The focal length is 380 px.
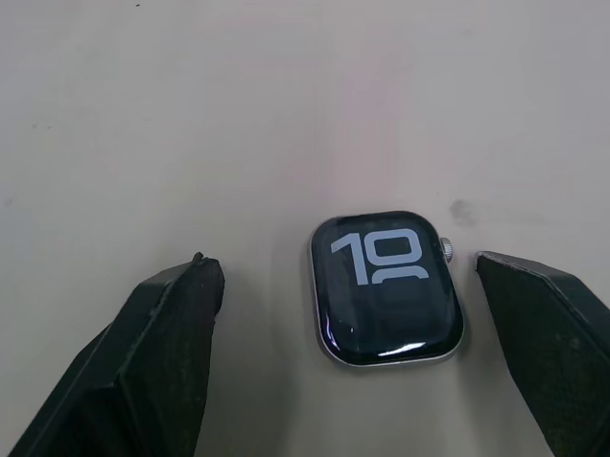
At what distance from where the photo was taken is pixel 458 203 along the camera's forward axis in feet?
0.38

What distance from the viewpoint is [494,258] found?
0.283 feet

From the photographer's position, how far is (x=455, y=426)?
8.6 cm

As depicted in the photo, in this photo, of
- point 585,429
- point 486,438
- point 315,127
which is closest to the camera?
point 585,429

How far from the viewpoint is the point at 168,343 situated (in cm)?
6.6

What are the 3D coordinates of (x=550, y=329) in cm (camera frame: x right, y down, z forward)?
(4.6, 1.9, 6.9)

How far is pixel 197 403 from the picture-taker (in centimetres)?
7.5

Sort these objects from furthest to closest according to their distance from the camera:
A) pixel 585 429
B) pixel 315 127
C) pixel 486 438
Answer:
pixel 315 127 → pixel 486 438 → pixel 585 429

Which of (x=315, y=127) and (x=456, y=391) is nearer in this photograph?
(x=456, y=391)

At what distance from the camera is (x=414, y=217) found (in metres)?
0.10

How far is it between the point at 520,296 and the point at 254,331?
63mm

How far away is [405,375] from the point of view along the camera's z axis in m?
0.09

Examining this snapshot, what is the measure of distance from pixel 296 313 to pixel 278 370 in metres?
0.01

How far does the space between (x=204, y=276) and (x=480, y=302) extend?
0.07m

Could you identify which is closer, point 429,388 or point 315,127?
point 429,388

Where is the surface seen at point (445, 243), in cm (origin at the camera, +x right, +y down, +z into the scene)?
(4.0, 0.4, 10.7)

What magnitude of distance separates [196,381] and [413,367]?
2.04 inches

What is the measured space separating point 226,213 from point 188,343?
0.05 meters

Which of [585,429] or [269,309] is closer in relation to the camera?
[585,429]

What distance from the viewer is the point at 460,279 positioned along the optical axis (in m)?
0.10

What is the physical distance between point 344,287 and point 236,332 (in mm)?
31

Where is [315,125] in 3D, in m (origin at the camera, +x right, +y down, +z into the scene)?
(0.003, -0.036, 0.131)

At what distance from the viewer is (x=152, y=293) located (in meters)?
0.07
